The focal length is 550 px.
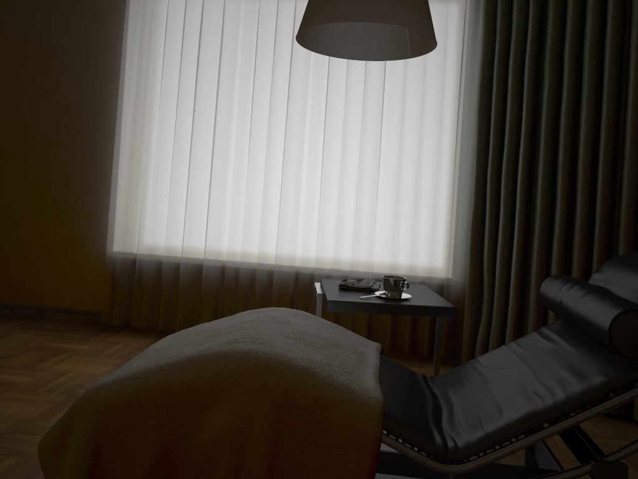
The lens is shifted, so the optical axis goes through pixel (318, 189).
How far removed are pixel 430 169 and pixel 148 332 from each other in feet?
6.43

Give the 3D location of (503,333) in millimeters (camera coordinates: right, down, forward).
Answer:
(953, 739, 2838)

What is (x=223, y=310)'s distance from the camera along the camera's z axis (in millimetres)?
3269

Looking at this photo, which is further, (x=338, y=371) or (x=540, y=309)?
(x=540, y=309)

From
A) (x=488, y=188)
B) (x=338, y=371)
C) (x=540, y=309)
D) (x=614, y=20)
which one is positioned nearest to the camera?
(x=338, y=371)

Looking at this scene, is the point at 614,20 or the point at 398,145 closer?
the point at 614,20

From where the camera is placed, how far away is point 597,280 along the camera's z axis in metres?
1.76

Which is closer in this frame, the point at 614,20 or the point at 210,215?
the point at 614,20

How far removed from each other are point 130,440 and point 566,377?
1.13 meters

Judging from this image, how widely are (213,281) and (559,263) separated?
189cm

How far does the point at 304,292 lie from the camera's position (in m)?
3.22

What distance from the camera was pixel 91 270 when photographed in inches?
136

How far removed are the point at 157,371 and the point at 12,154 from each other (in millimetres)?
2693

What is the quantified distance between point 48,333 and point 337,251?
5.72 feet

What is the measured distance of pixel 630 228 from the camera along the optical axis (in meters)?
2.44

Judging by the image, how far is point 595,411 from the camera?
1.30m

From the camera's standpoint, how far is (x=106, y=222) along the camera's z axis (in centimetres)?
344

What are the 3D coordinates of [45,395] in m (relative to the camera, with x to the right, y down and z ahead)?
(-1.14, 0.86, 2.30)

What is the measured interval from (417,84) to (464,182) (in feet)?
2.05

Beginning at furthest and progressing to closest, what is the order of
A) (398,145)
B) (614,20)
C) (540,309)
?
(398,145) → (540,309) → (614,20)

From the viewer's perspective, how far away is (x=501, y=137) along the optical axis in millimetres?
2932

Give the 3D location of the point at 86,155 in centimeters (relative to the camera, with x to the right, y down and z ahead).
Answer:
(-146, -22, 346)

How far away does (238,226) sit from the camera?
3.28m
